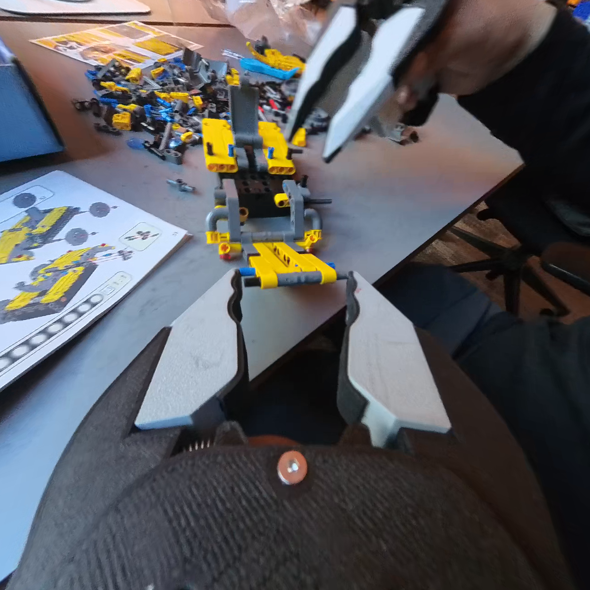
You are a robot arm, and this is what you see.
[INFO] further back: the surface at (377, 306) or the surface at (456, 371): the surface at (377, 306)
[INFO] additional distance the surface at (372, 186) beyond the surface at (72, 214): 9.7cm
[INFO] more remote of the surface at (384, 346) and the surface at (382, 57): the surface at (382, 57)
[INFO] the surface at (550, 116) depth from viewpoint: 23.5cm
